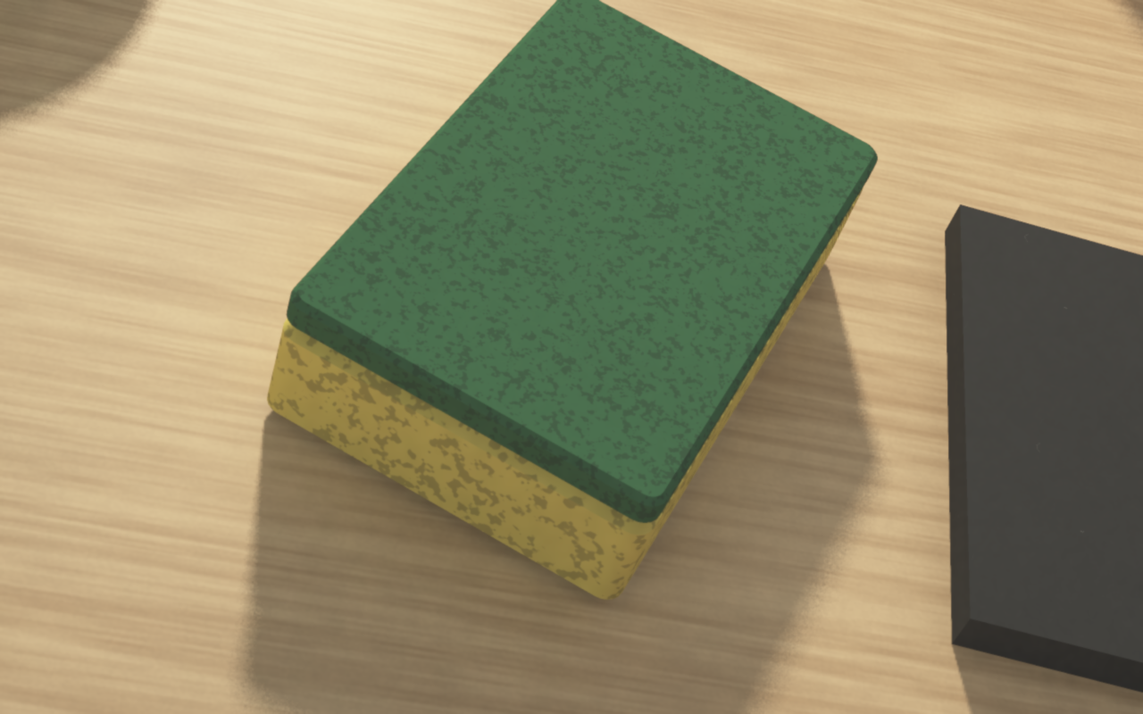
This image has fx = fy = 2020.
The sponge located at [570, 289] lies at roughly 0.31 metres from the camera.
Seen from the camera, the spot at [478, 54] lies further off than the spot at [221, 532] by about 0.08 metres.
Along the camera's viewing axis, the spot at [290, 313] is 0.29 metres out.
